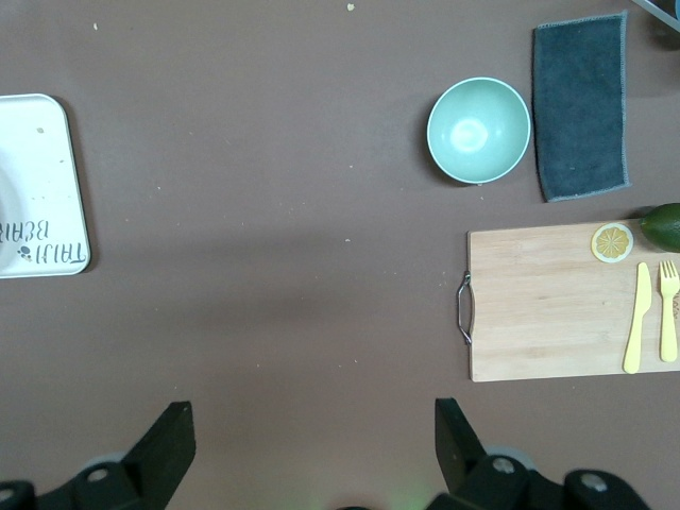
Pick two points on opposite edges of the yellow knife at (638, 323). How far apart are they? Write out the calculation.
Actual size ≈ 16.5 cm
Edges: (631, 373), (647, 267)
Size in pixels = √((647 - 631)² + (373 - 267)²) = 107 px
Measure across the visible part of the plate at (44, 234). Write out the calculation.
Actual size ≈ 27.0 cm
Edges: (45, 96), (45, 275)
Size in pixels = 275 - 96 = 179 px
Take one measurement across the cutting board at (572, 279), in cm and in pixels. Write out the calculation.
Actual size ≈ 23.4 cm
Edges: (570, 225), (578, 375)
Size in pixels = √((578 - 570)² + (375 - 225)²) = 150 px
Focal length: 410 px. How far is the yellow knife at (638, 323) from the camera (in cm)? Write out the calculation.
Distance from the camera = focal length · actual size / size in pixels = 410 · 16.5 / 107 = 63.2 cm
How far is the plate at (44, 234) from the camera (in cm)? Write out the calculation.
Distance from the camera = focal length · actual size / size in pixels = 410 · 27.0 / 179 = 61.8 cm
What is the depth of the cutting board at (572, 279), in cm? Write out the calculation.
Distance from the camera = focal length · actual size / size in pixels = 410 · 23.4 / 150 = 64.0 cm
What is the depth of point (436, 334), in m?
0.637
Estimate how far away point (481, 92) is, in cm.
54.1
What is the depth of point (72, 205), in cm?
62.1
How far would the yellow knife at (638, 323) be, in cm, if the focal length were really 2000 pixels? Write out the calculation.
Distance from the camera = focal length · actual size / size in pixels = 2000 · 16.5 / 107 = 308.4 cm
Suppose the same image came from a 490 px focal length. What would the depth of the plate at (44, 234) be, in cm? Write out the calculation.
Distance from the camera = focal length · actual size / size in pixels = 490 · 27.0 / 179 = 73.9 cm
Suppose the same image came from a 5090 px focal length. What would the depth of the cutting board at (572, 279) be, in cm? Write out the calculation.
Distance from the camera = focal length · actual size / size in pixels = 5090 · 23.4 / 150 = 794.0 cm
